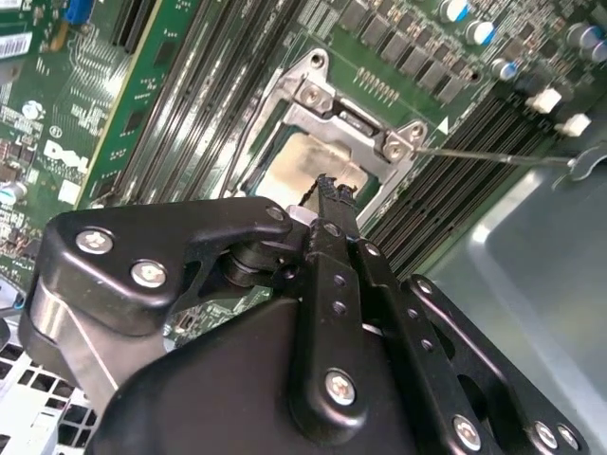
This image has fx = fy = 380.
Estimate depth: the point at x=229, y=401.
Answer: 0.058 metres.
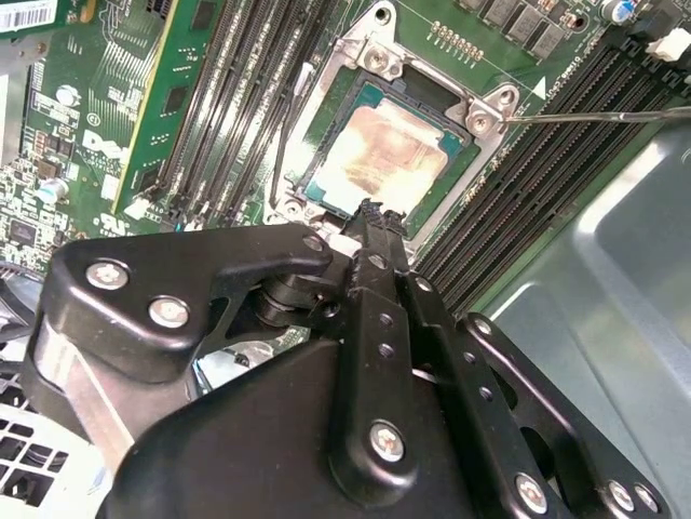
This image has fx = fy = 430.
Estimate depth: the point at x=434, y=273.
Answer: 0.210 metres.
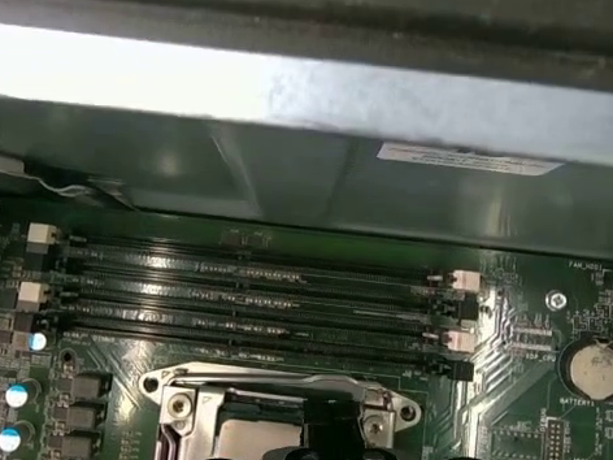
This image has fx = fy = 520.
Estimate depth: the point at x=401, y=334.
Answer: 0.189 metres.
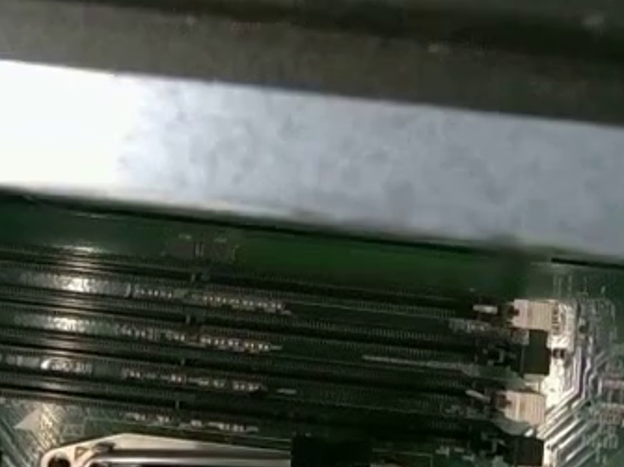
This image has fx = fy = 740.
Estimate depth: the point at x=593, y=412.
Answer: 0.187 metres.
